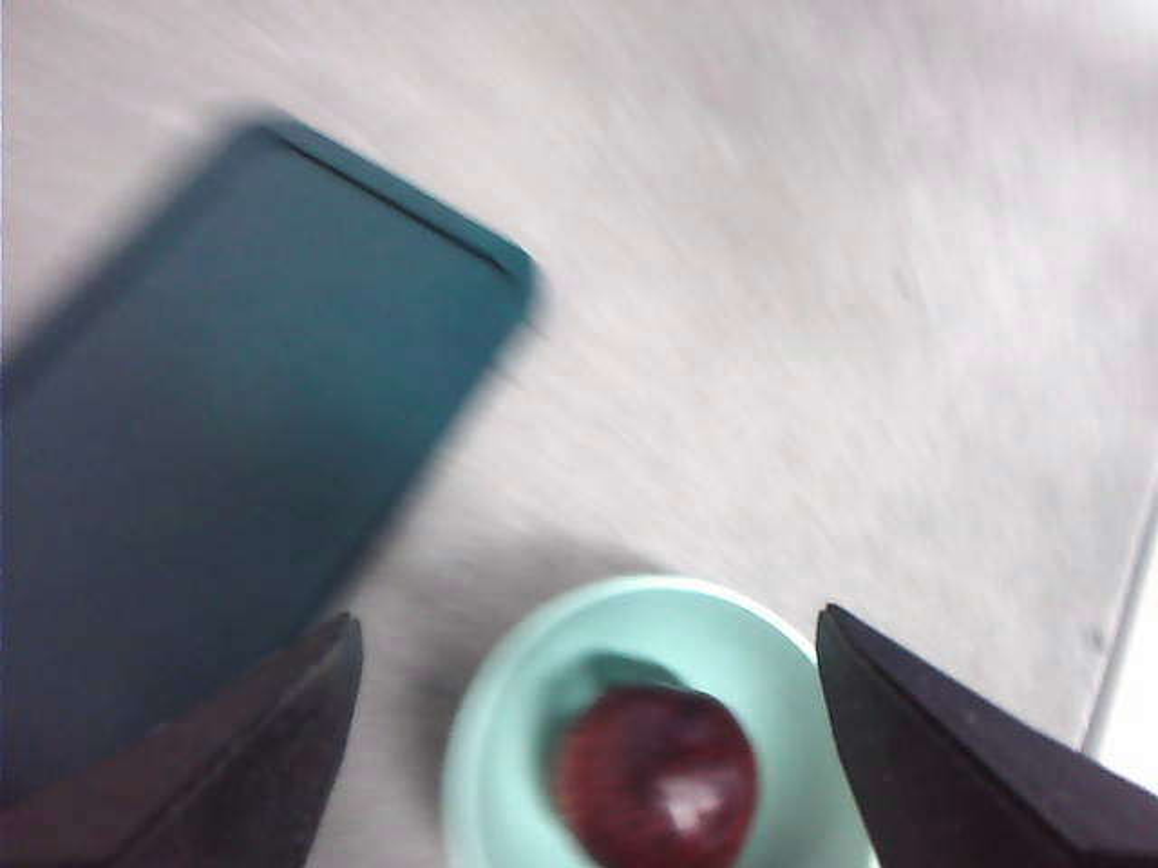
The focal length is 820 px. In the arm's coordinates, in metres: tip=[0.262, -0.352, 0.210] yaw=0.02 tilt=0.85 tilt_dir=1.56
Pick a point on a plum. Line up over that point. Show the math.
Plum: pixel (655, 780)
Where the gripper would land: (584, 751)
Gap right in the image ≈ 0.020 m
Gap up in the image ≈ -0.008 m
Image right, in the arm's axes = (cos(yaw), sin(yaw)) = (cos(0.02), sin(0.02)) = (1.000, 0.020)
Image up, in the arm's axes = (-sin(yaw), cos(yaw)) = (-0.020, 1.000)
Move = gap right * image right + gap up * image up = 0.020 * (1.000, 0.020) + (-0.008) * (-0.020, 1.000) = (0.020, -0.008) m
New position = tip + move = (0.262, -0.352) + (0.020, -0.008) = (0.282, -0.360) m
Distance to move = sqrt(0.020^2 + (-0.008)^2) = 0.022 m
Lined up already (within 0.02 m)? 0.022 >= 0.02, so no
